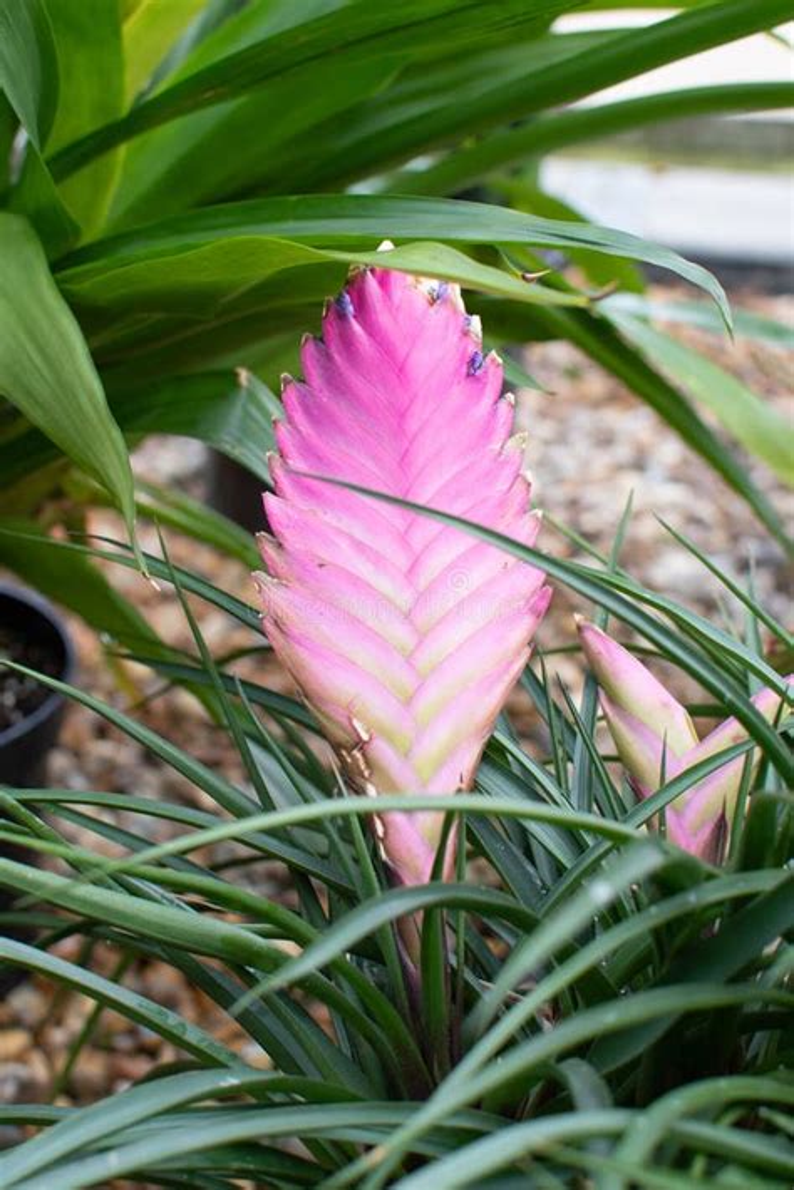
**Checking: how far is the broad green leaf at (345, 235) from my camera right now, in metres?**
0.544

